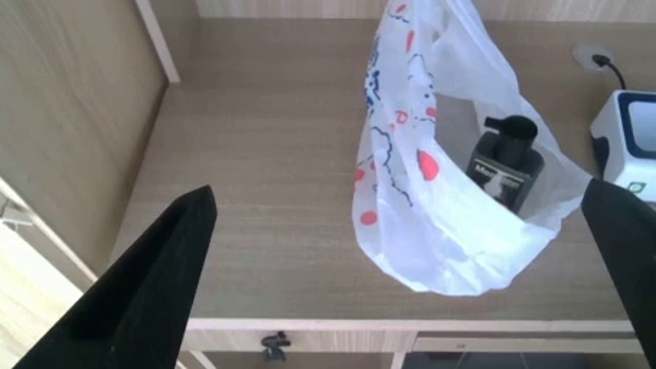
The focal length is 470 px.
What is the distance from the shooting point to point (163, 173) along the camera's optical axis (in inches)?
22.52

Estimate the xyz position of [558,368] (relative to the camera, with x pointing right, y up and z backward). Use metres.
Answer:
(0.549, -0.440, -1.106)

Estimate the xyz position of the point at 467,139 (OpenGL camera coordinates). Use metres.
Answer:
(0.171, 0.055, -0.596)

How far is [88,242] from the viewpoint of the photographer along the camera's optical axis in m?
0.512

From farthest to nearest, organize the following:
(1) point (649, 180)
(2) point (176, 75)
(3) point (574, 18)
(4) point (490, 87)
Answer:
(3) point (574, 18) → (2) point (176, 75) → (4) point (490, 87) → (1) point (649, 180)

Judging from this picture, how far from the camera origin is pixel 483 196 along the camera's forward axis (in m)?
0.386

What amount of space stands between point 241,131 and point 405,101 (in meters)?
0.239

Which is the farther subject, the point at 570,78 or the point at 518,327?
the point at 570,78

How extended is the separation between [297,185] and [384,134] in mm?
123

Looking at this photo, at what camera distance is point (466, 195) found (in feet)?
1.290

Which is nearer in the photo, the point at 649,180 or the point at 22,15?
the point at 22,15

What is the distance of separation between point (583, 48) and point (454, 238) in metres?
0.454

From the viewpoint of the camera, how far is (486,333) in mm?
516

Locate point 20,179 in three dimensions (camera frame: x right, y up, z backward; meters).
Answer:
(-0.257, 0.003, -0.417)

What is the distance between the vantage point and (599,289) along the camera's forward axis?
46.7 cm

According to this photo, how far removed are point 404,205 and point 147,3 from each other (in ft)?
1.232

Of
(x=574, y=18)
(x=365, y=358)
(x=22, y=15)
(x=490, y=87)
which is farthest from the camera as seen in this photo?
(x=365, y=358)

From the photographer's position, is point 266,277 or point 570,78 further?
point 570,78

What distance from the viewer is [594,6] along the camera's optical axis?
71.7 cm

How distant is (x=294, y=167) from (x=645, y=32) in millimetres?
577

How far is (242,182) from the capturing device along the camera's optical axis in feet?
1.844

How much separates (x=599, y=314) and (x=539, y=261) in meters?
0.074

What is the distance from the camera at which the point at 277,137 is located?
605 mm
